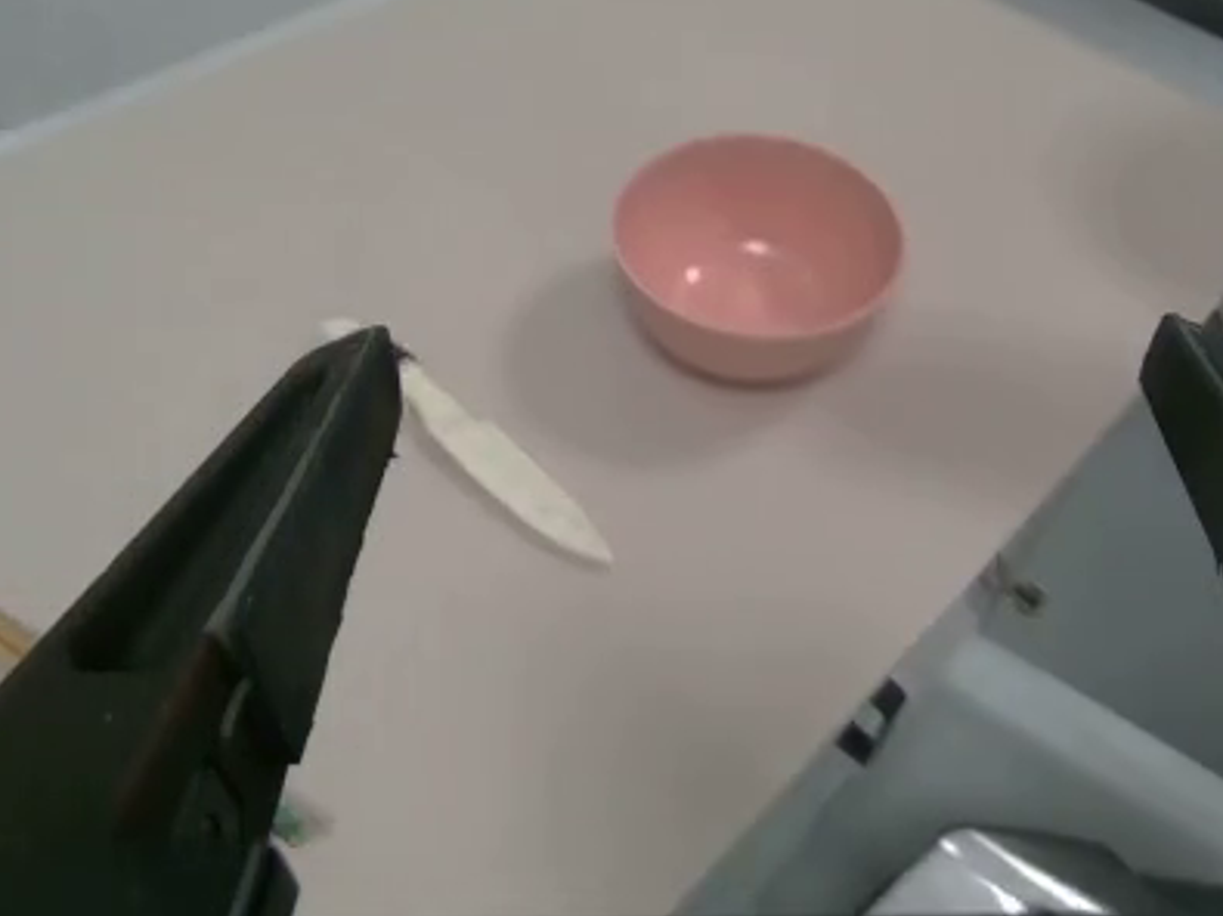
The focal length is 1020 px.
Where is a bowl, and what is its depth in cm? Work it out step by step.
Position in the image: (760, 252)
Edge pixels: (620, 259), (899, 259)
Size in pixels = 899 - 620 = 279 px
Physical size: about 14.1 cm
Depth = focal length * physical size / size in pixels = 1020 * 14.1 / 279 = 51.5 cm
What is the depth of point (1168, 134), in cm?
73.5
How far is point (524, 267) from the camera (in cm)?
58.1
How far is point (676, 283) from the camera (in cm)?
55.6
